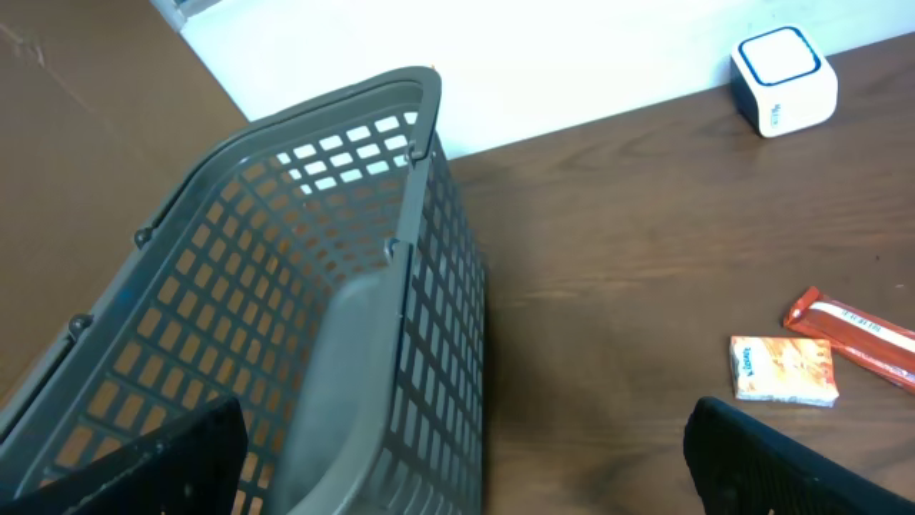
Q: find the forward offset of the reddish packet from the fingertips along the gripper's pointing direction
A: That'd be 244 millimetres.
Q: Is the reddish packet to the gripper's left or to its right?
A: Easy: right.
